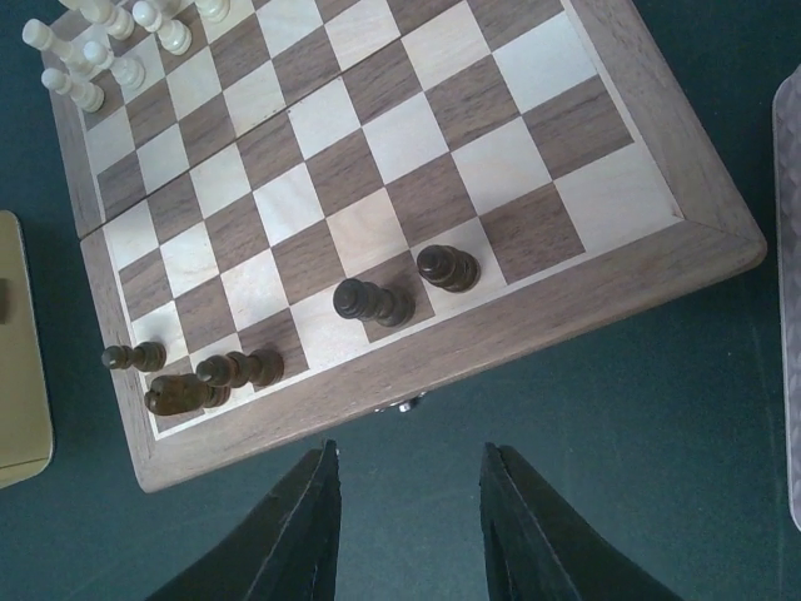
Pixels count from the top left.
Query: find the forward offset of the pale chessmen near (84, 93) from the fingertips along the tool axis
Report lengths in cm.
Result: ~21.6 cm
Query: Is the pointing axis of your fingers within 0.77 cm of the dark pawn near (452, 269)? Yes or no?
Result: No
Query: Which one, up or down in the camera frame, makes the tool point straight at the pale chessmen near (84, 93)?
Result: Up
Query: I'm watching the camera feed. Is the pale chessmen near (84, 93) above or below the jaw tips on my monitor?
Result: Above
